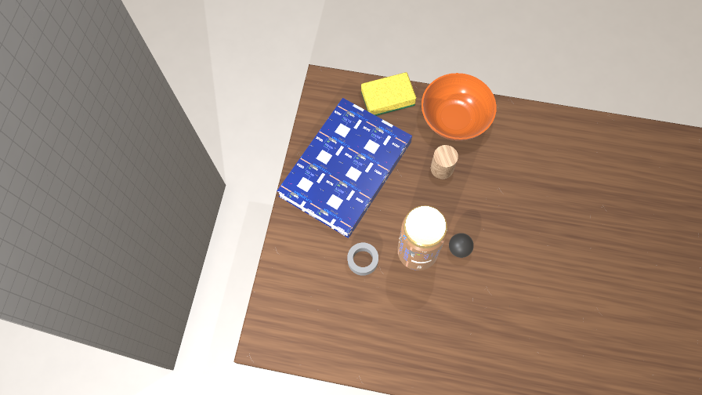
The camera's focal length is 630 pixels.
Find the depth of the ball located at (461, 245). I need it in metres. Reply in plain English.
I'd say 0.994 metres.
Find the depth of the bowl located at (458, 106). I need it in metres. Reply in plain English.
I'd say 1.118 metres.
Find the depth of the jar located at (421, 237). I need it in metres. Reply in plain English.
I'd say 0.892 metres.
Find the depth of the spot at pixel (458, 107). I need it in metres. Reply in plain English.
I'd say 1.117 metres.
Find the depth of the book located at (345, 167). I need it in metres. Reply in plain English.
I'd say 1.057 metres.
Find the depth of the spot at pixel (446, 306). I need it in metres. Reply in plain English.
I'd say 1.000 metres.
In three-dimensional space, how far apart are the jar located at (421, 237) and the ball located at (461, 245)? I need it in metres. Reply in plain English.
They're about 0.127 metres apart.
